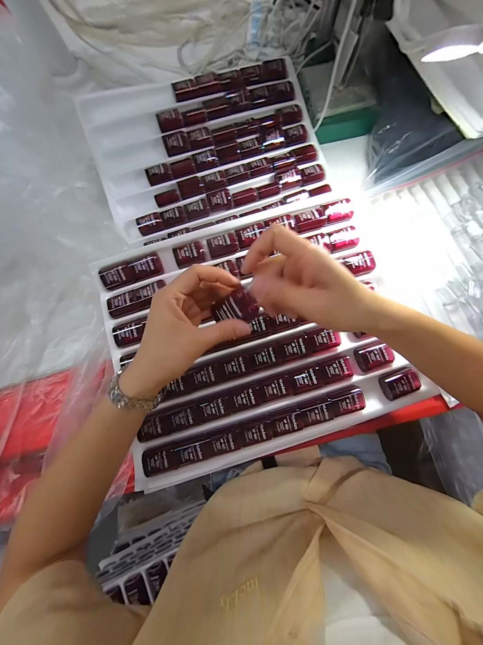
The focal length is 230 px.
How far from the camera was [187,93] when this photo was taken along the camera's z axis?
16.52 inches

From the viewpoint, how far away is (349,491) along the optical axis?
293 mm

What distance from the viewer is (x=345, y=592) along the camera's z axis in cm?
18.6

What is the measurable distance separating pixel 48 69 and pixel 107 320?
43.5 centimetres

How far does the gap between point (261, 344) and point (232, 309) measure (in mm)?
107

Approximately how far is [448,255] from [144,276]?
53.3 centimetres

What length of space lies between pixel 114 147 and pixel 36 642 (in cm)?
58.5

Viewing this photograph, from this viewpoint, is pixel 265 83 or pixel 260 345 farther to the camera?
pixel 265 83

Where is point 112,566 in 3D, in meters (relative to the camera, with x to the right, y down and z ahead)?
(-0.292, 0.552, 0.530)

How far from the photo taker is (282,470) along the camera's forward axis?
33.5cm

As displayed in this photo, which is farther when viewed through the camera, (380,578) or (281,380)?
(281,380)

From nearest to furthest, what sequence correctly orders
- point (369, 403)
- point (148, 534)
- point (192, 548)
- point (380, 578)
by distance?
point (380, 578)
point (192, 548)
point (369, 403)
point (148, 534)

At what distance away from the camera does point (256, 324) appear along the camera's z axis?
0.995 ft

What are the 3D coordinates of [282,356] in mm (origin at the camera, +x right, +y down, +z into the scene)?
(52, 43, 298)

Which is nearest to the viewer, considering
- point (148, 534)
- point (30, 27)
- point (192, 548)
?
point (192, 548)

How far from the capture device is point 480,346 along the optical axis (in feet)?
0.68

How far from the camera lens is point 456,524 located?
8.40 inches

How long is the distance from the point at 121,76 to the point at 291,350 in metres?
0.60

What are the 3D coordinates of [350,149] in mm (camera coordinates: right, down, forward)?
(215, -341, 461)

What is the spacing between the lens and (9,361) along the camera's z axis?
16.45 inches

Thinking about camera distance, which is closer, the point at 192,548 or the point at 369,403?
the point at 192,548

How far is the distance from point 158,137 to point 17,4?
0.721ft

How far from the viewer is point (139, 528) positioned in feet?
2.11
